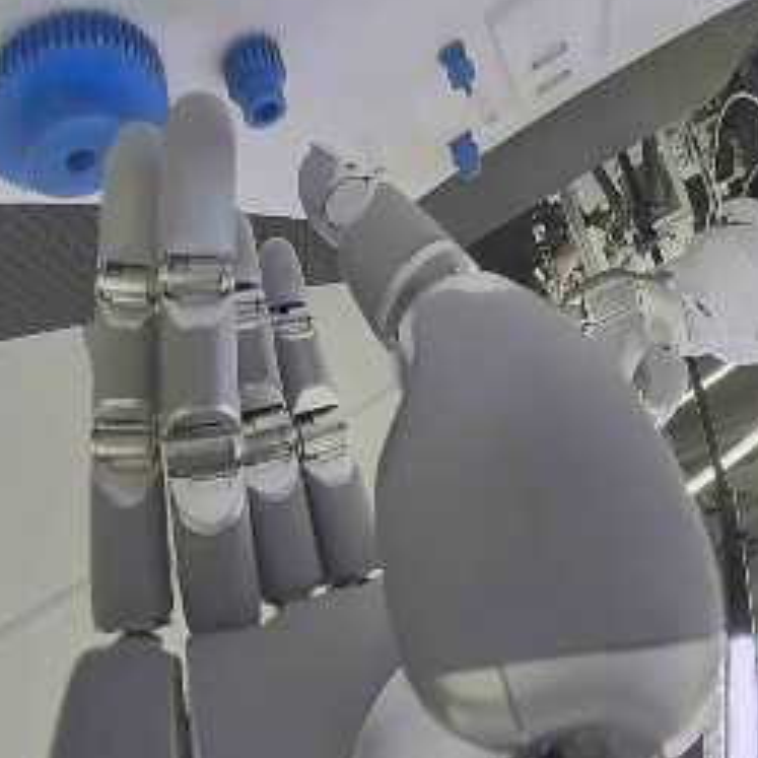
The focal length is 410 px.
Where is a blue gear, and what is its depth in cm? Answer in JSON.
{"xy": [257, 74], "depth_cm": 12.0}
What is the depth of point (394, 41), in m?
0.16
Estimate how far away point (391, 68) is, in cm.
17.6
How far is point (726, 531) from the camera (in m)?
0.58
